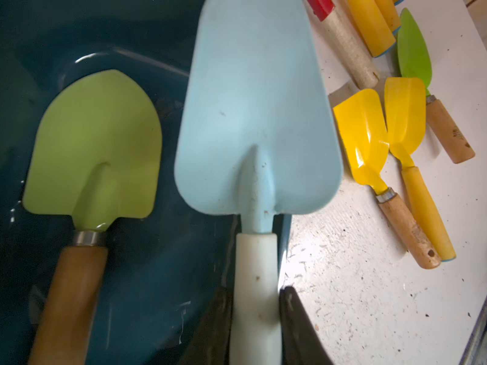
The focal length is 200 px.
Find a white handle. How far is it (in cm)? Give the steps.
Pixel: (255, 327)
Endpoints: (233, 299), (278, 299)
Apparent span = 278 - 233 = 45 px
Actual span ~ 1.7 cm
Depth = focal length * actual span / apparent span = 200 * 1.7 / 45 = 7.6 cm
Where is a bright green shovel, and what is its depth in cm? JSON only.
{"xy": [97, 148], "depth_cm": 13.5}
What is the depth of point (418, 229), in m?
0.215
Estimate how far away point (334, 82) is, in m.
0.232
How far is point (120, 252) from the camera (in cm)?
14.2
